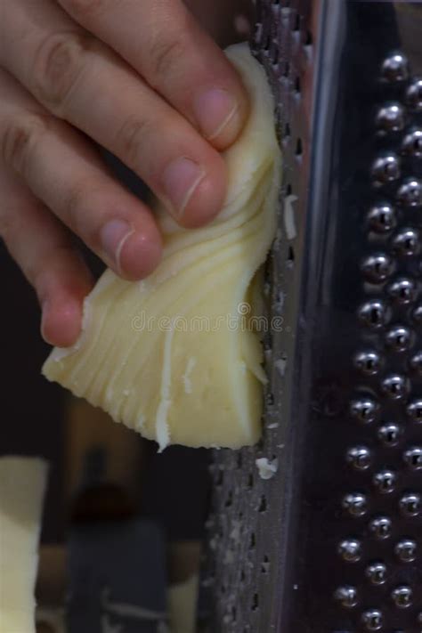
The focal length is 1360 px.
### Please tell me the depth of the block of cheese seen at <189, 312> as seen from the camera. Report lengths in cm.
30.6 cm.

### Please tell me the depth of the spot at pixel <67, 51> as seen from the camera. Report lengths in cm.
32.9 cm.

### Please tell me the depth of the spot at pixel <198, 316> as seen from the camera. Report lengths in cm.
30.5 cm.

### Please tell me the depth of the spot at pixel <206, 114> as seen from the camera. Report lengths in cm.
30.0 cm.

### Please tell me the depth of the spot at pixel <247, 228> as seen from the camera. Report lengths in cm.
30.4 cm.

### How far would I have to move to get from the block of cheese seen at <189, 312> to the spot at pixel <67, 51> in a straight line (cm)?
7.4 cm.

